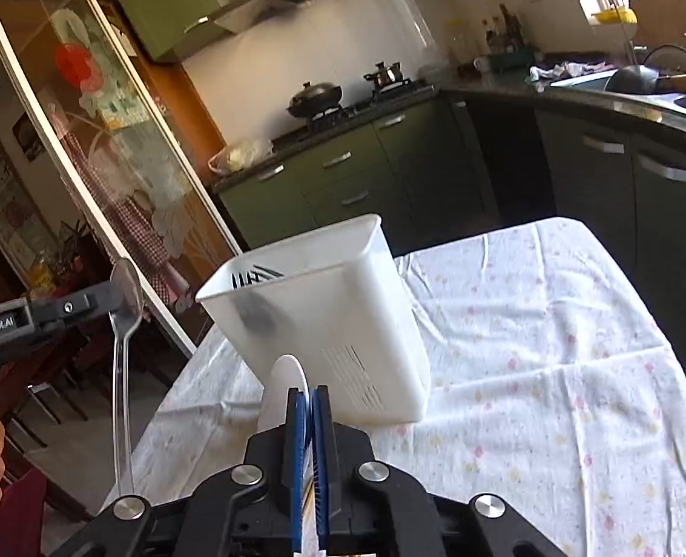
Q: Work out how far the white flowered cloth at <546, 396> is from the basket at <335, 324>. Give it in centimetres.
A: 17.5 cm
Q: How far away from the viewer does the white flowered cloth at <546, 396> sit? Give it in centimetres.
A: 24.8 cm
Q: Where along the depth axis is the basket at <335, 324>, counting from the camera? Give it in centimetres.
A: 23.9 cm
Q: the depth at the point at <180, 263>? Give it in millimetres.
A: 1410 mm
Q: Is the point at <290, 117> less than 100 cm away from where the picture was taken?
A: no
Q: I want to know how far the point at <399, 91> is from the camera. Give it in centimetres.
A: 183.6 cm
